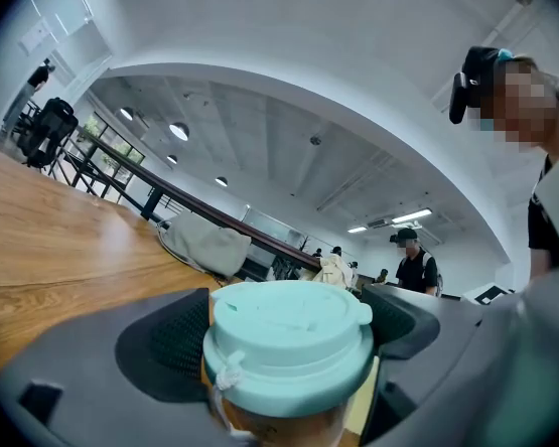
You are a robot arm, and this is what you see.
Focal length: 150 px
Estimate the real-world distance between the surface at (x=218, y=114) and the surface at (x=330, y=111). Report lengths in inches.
~162.1 in
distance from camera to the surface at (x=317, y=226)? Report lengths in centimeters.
Close to 601.2 cm.
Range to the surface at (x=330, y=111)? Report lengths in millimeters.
The camera is 1055 mm from the surface at (x=330, y=111).
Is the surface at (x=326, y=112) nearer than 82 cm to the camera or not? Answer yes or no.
No
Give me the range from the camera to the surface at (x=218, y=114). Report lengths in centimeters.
I'd estimate 369.4 cm.
